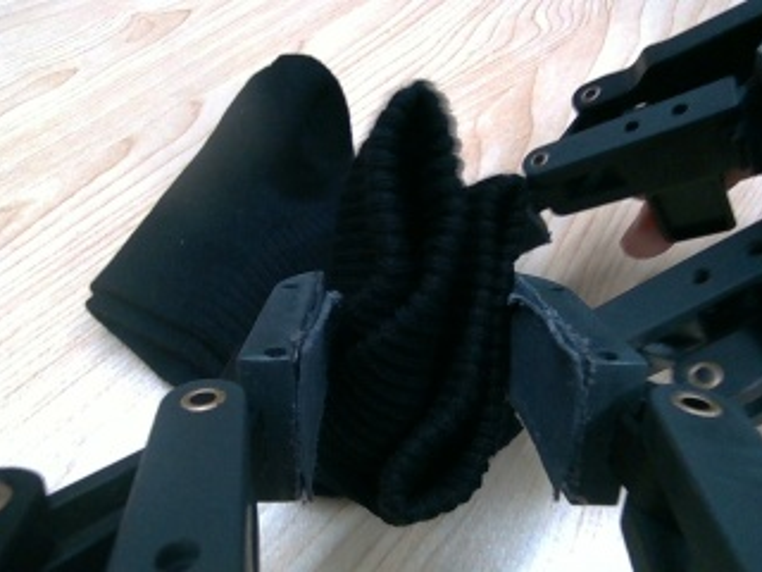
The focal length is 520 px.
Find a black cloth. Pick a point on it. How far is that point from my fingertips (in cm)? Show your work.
Where the fingertips would meet: pixel (411, 320), depth ≈ 11.4 cm
Black cloth: pixel (234, 232), depth ≈ 14.8 cm
Ahead = object depth - fingertip depth = 14.8 - 11.4 = 3.4 cm
Right of the fingertips ≈ -4.7 cm
Down from the fingertips ≈ -2.3 cm
Distance = √(ahead² + right² + down²) = √(3.4² + (-4.7)² + (-2.3)²) = 6.2 cm
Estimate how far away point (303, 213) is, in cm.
15.7
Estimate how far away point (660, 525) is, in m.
0.062
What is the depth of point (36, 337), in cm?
15.3
